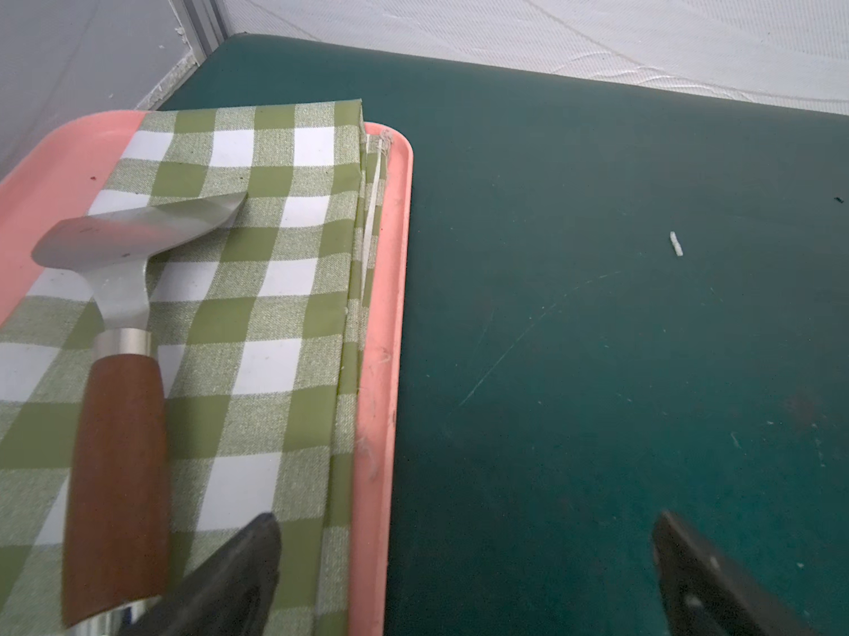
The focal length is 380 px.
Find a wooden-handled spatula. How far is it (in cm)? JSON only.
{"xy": [120, 466], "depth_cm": 12.3}
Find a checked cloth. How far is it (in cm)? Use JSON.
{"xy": [260, 291], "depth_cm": 17.4}
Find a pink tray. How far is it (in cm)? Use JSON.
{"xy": [395, 291], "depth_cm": 18.4}
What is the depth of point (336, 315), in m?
0.169
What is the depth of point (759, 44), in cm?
30.3
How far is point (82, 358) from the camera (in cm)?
15.2
